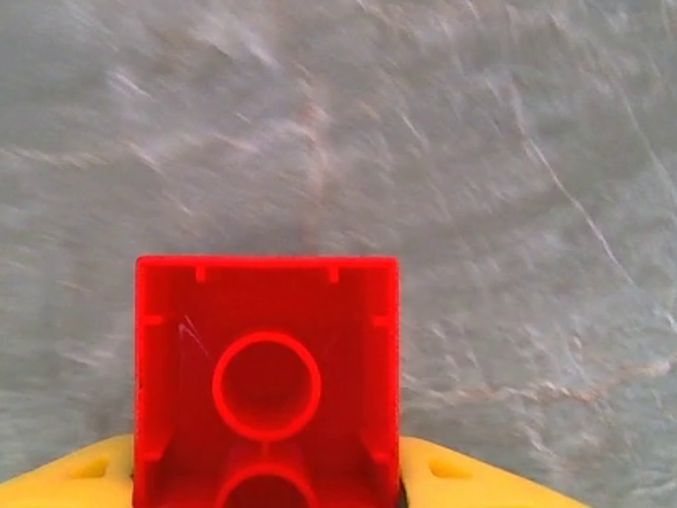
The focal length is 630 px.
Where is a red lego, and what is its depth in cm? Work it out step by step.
Pixel: (267, 385)
Edges: (135, 441), (397, 441)
Size in the image = 397 - 135 = 262 px
True size: about 2.9 cm
Depth = focal length * true size / size in the image = 630 * 2.9 / 262 = 7.0 cm
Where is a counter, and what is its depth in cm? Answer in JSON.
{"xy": [235, 47], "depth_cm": 11.4}
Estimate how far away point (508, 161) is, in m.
0.115
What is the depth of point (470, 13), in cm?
11.6
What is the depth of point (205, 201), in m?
0.112
